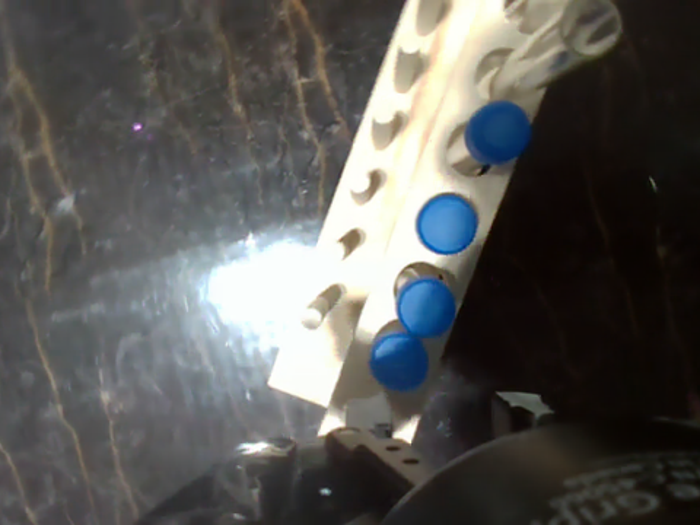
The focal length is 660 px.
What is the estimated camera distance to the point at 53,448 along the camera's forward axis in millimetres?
344

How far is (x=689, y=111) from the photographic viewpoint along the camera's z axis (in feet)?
1.107

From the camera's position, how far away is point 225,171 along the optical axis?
0.338 m

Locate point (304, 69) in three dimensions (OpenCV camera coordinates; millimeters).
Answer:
(-23, -98, 337)

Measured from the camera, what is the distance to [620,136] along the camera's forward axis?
33.8cm

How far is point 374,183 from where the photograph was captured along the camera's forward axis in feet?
1.058

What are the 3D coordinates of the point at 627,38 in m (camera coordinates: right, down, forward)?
(0.138, -0.112, 0.336)

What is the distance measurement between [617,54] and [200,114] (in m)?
0.212

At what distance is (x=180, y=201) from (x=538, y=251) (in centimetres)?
18.6

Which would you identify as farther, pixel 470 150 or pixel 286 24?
pixel 286 24

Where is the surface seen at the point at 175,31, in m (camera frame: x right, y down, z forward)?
(-0.089, -0.118, 0.337)

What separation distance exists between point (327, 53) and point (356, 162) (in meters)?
0.061

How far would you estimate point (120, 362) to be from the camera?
1.122 ft

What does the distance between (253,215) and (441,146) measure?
0.401ft

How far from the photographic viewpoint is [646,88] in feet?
1.106

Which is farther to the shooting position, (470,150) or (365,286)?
(365,286)

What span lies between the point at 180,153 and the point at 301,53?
0.081 metres

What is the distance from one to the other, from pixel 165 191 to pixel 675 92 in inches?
10.32

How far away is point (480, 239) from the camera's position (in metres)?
0.254

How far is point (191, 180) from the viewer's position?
33.9 cm

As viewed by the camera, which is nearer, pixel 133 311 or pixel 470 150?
pixel 470 150
